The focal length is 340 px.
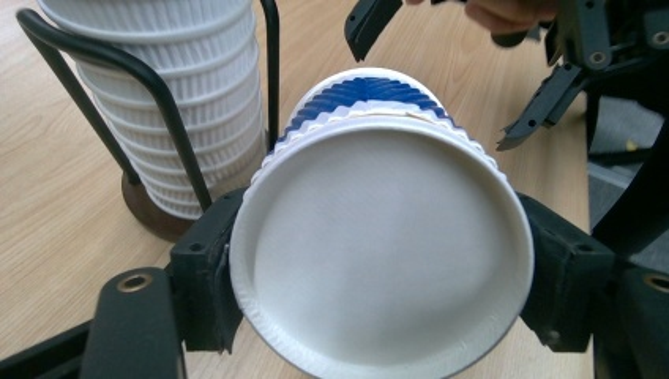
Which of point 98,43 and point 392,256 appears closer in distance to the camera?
point 392,256

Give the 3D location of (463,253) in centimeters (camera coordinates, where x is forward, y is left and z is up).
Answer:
(7.1, -2.7, -1.4)

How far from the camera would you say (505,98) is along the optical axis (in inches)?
13.38

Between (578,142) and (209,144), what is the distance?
0.321m

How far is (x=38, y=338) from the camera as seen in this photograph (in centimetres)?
17.1

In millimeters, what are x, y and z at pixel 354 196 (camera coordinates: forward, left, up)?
(69, -4, -2)

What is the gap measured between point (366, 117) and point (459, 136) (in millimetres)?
18

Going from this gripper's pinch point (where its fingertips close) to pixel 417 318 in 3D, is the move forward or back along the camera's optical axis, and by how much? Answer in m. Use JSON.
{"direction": "back", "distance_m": 0.037}

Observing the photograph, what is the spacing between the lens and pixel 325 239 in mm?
72

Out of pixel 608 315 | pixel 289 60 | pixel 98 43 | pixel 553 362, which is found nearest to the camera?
pixel 608 315

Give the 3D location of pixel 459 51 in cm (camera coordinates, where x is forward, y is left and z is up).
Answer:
(38.3, -14.3, 15.5)

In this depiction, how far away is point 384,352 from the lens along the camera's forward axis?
0.077m

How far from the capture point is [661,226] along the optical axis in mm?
417

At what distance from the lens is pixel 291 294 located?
0.075 m

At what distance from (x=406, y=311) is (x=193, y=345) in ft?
0.151

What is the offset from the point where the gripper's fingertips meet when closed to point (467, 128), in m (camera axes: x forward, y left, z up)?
(0.193, -0.110, 0.060)

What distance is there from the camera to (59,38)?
113 millimetres

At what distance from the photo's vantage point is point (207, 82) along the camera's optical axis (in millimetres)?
138

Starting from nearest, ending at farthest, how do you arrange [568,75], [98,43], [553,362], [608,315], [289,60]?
[608,315]
[98,43]
[568,75]
[553,362]
[289,60]

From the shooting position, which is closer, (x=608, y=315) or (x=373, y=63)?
(x=608, y=315)

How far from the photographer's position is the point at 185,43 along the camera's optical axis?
121 millimetres

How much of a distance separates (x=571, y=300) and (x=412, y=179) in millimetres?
40

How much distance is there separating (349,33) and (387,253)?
12.8 cm

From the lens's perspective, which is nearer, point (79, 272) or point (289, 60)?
point (79, 272)

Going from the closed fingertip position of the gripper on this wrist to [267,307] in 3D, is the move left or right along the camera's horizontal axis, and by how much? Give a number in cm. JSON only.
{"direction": "left", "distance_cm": 2.5}

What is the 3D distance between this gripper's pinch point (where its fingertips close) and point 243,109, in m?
0.087

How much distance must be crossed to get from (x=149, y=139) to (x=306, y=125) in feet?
0.386
